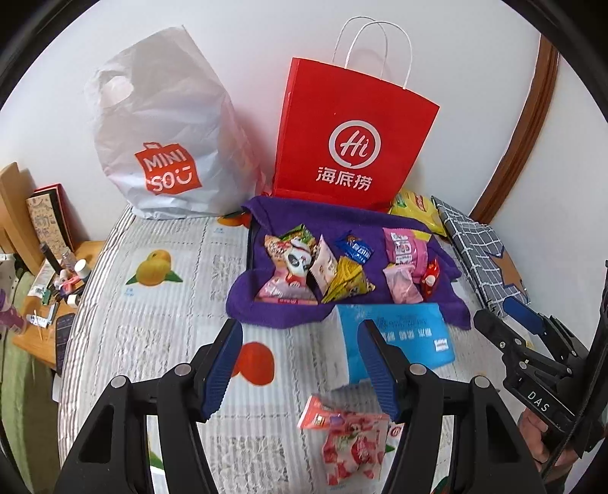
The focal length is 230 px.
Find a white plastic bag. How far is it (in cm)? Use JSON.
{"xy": [163, 148], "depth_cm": 24.5}
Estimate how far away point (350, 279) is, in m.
0.284
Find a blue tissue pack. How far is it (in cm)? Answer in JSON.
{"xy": [403, 338], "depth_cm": 23.0}
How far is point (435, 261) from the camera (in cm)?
33.2
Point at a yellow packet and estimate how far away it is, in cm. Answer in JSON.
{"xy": [348, 279], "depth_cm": 28.3}
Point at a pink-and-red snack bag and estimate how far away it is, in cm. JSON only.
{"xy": [350, 445], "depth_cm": 17.4}
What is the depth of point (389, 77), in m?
0.327
